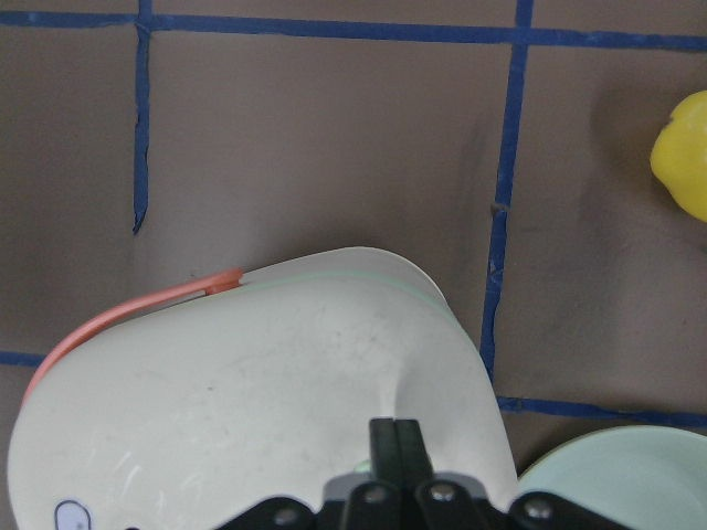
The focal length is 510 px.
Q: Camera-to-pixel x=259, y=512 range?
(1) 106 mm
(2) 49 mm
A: 1
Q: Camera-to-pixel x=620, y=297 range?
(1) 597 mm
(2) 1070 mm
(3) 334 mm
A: 3
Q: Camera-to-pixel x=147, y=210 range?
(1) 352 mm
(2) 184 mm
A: 1
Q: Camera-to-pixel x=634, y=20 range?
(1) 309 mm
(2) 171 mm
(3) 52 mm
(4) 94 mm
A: 1
